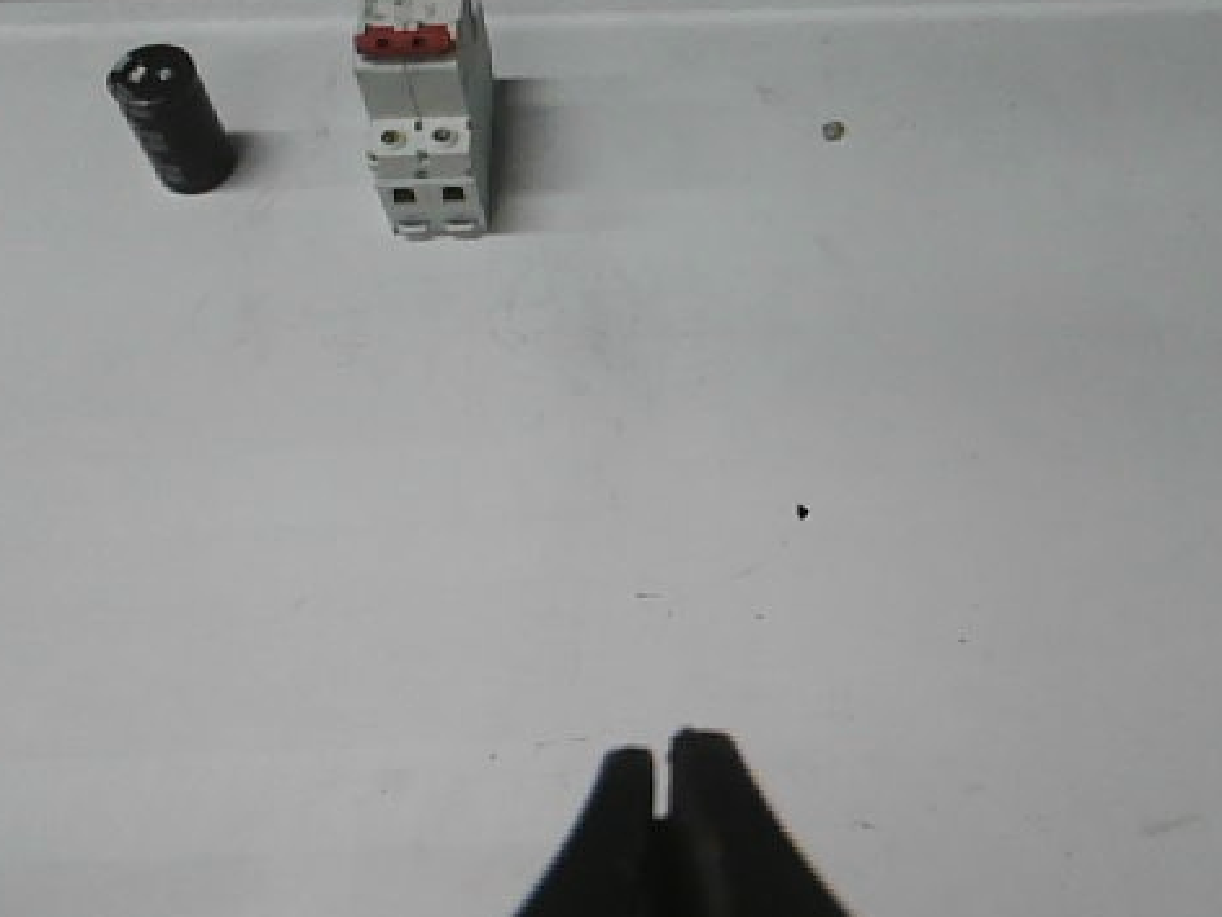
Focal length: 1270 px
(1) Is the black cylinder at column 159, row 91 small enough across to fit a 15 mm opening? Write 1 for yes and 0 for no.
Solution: 0
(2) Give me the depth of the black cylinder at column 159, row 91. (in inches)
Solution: 18 in
